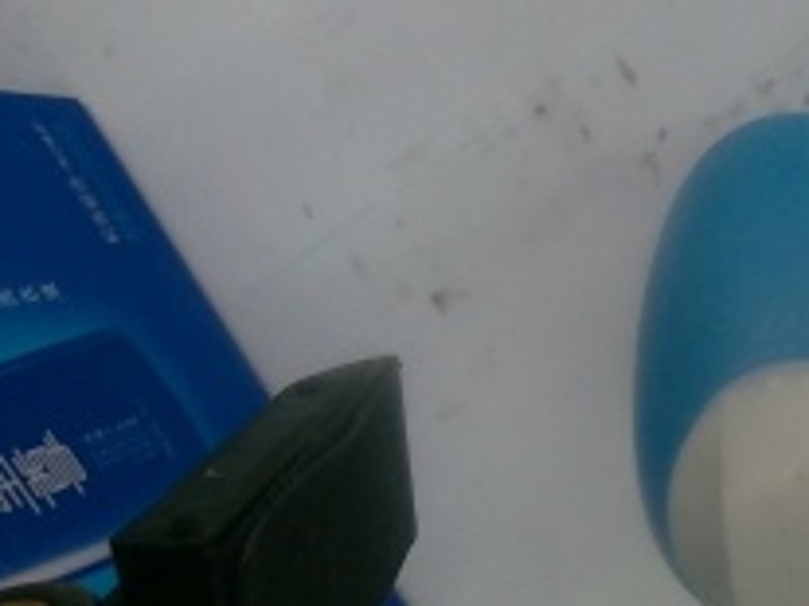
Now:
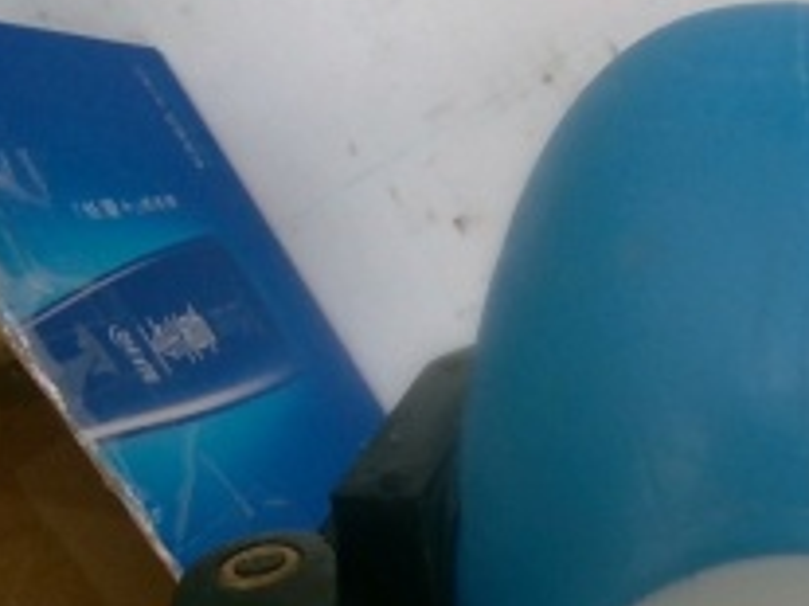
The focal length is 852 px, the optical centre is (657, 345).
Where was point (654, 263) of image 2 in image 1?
moved
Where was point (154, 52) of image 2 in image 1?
[73, 104]
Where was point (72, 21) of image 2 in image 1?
out of view
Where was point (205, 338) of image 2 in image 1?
[67, 475]
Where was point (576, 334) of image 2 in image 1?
moved
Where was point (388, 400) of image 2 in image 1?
hidden
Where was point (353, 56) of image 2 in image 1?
[301, 96]
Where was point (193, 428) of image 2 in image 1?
out of view
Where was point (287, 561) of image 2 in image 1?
on the gripper
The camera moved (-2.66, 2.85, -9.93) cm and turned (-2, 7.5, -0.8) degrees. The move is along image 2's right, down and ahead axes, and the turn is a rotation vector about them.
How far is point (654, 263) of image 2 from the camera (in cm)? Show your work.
Match in image 1: it moved, so can't triangulate
Depth by eye ≈ 7.3 cm
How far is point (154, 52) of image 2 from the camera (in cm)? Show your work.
Match in image 1: (73, 104)
Lens distortion: small
With the camera's turn undone = (73, 104) rotated by (2, -7.5, 0.8) degrees = (-112, 33)
Disparity in x = -112 - 154 = -266 px
Pixels from centre = -112 - 657 = -769 px
Depth = (focal length * move right - pixels from centre * move ahead) / disparity = (852 * (-2.66) - (-769) * (-9.93)) / (-266) = (-2266.32 - 7636.17) / (-266) = -9902.49 / (-266) = 37.2 cm
